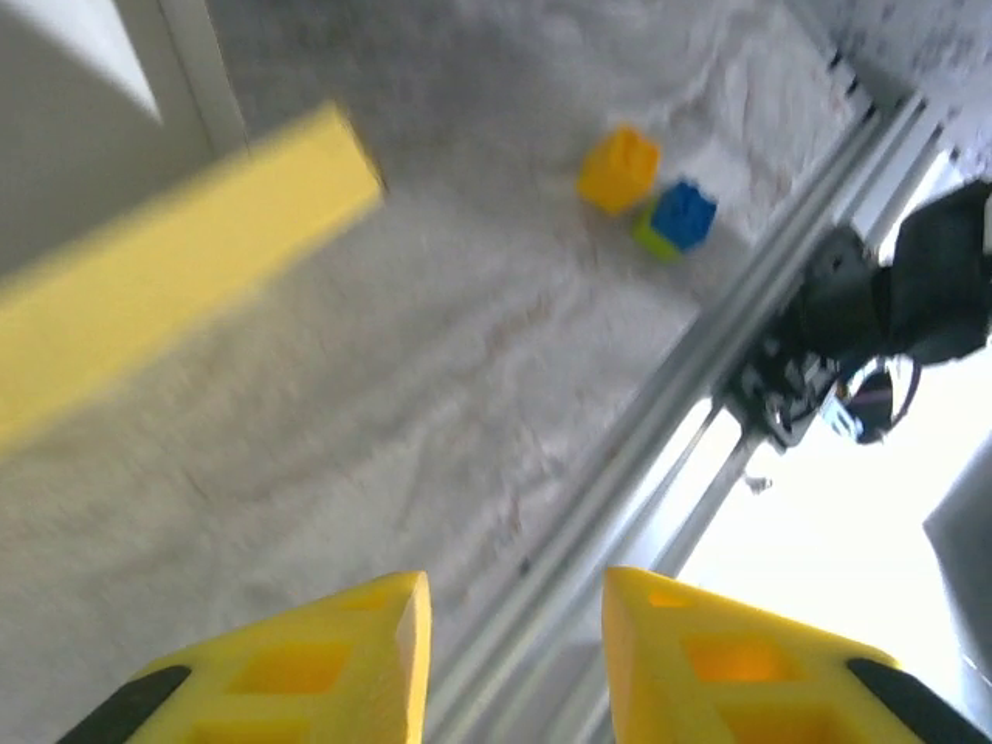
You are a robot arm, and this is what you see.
Distance from the claw tips to the narrow yellow strip located at (104, 306) is estimated at 4.9 inches.
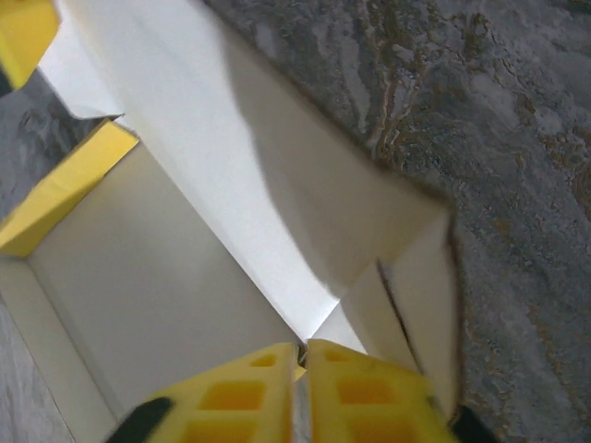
Distance from the claw tips to the narrow yellow strip located at (60, 191) is estimated at 9.7 inches.
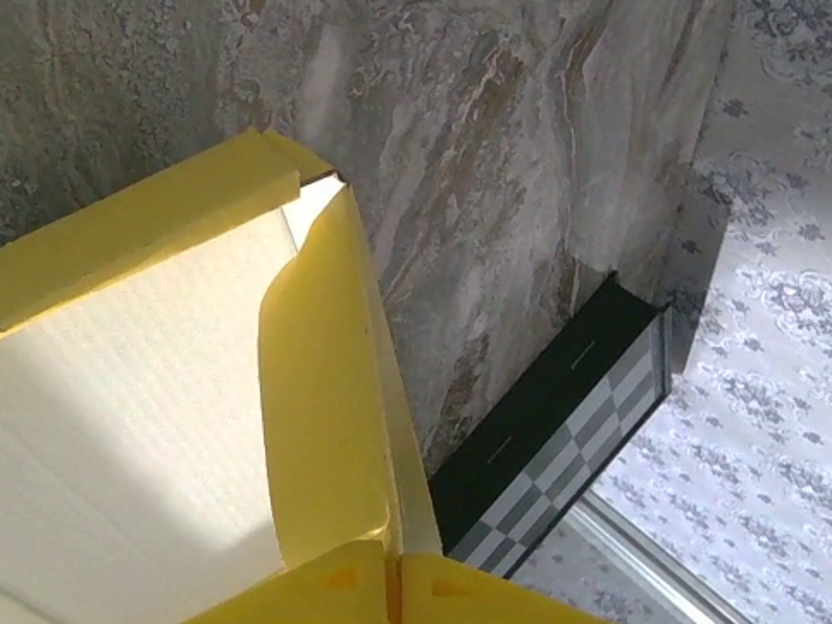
Distance from the claw tips to the chequered board located at (560, 471) is estimated at 16.2 inches.
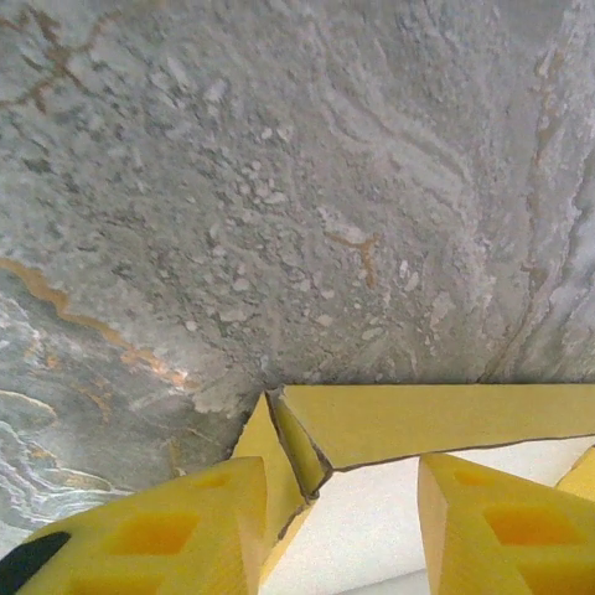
Distance from the claw tips to the cardboard located at (343, 445) is estimated at 0.5 inches.
